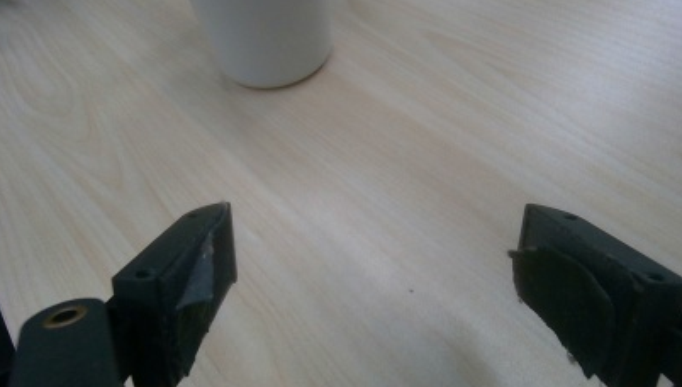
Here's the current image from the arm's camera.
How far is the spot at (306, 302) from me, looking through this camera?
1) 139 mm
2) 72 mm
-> 1
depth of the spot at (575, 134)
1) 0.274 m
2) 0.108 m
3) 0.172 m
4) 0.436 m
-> 3
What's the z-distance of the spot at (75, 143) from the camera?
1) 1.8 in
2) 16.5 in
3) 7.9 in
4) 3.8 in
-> 3
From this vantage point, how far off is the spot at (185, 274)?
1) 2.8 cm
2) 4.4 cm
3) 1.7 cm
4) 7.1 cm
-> 4
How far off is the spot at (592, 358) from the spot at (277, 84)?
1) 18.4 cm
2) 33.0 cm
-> 1
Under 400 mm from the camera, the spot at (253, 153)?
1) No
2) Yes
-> 2
